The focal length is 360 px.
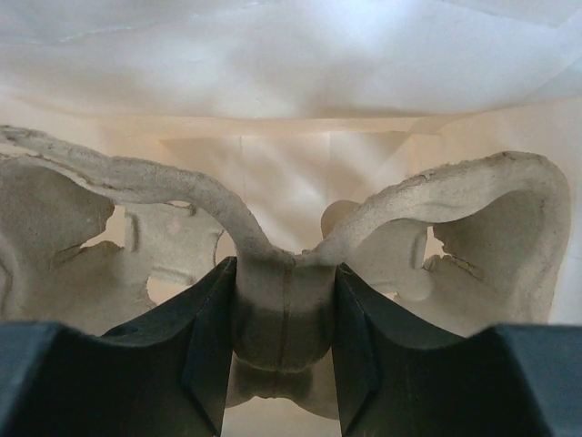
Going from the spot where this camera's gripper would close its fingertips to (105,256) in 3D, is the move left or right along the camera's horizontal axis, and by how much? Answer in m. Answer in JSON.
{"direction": "left", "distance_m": 0.079}

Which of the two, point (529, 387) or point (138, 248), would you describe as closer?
point (529, 387)

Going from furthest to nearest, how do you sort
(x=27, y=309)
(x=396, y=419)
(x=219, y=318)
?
(x=27, y=309), (x=219, y=318), (x=396, y=419)

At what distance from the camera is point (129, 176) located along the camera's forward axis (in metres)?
0.101

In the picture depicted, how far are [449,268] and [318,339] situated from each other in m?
0.079

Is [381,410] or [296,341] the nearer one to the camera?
[381,410]

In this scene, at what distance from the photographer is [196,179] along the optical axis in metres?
0.102

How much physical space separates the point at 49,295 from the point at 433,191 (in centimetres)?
14.2

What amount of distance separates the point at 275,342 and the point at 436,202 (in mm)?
66

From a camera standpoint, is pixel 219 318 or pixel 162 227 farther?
pixel 162 227

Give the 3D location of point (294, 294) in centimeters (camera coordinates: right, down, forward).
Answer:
(0.2, 2.4, 11.1)

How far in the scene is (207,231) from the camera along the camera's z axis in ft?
0.512

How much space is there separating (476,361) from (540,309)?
121mm

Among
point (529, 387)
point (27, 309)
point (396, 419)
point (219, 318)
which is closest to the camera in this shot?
point (529, 387)

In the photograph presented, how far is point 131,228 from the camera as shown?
0.514ft

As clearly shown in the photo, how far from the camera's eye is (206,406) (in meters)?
0.083

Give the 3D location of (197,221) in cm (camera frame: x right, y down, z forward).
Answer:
(-3.9, 0.2, 15.4)

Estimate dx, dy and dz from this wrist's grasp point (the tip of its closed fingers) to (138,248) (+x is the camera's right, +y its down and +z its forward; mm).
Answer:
(-65, -4, 12)

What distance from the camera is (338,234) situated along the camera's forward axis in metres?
0.107

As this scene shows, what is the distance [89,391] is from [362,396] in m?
0.054

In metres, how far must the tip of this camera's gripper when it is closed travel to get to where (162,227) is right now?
0.055

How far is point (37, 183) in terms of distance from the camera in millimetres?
116

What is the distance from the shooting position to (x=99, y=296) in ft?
0.507

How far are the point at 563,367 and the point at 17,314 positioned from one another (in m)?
0.153

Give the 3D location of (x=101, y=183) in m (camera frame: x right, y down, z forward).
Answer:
(-0.054, -0.010, 0.102)

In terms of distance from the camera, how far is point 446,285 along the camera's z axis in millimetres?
160

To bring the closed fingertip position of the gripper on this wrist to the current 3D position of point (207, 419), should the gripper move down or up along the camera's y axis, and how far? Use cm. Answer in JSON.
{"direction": "down", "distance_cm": 2.9}
